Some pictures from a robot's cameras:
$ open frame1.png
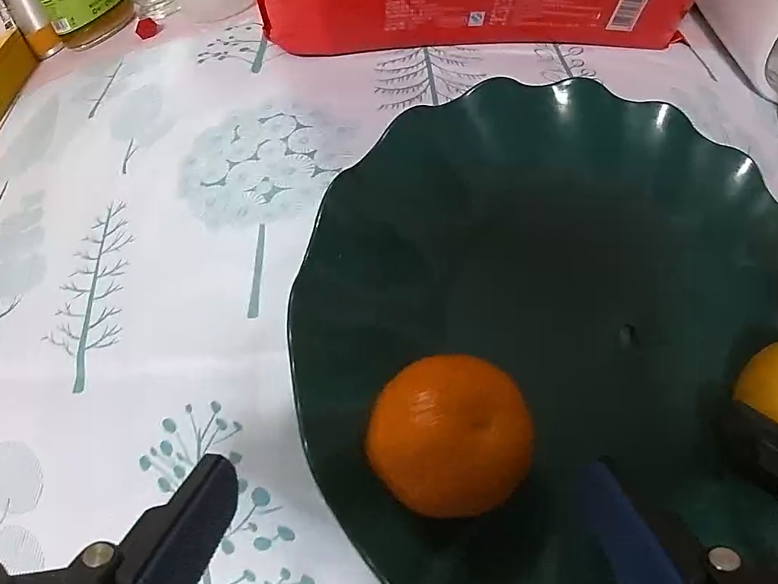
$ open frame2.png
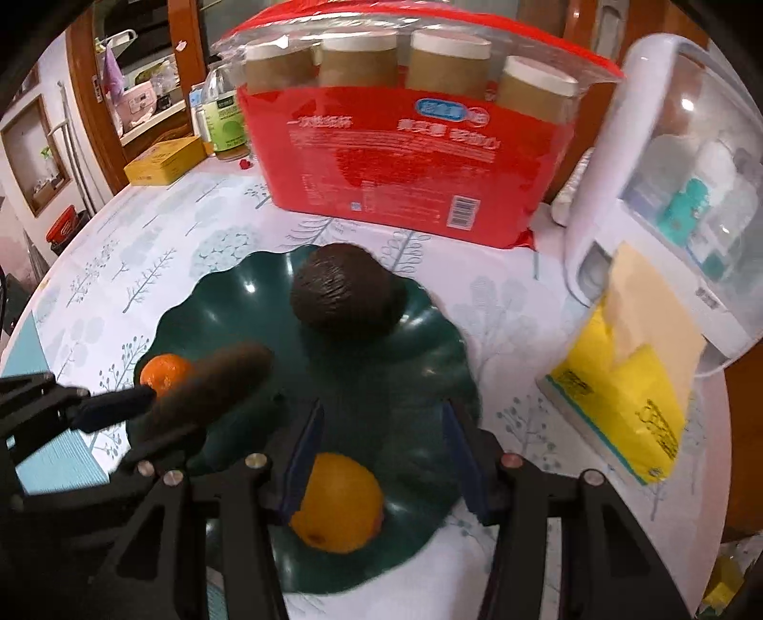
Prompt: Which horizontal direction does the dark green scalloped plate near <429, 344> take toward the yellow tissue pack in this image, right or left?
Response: Right.

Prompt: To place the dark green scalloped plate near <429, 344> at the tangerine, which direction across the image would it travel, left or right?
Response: Left.

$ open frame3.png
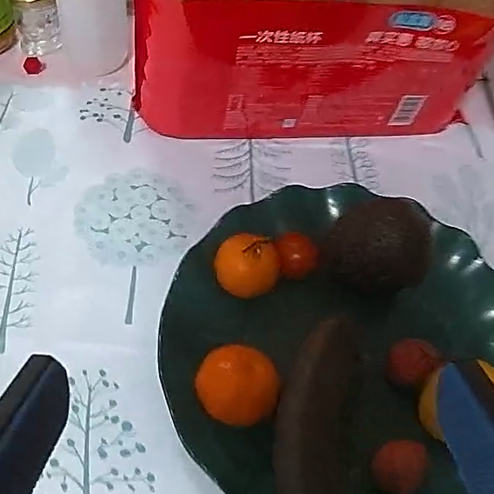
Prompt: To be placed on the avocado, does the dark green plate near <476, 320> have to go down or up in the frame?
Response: Up.

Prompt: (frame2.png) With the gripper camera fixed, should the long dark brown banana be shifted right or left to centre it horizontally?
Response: Right.

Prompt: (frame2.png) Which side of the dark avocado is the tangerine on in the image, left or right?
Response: Left.

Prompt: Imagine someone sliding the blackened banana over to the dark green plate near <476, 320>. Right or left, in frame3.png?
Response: Right.

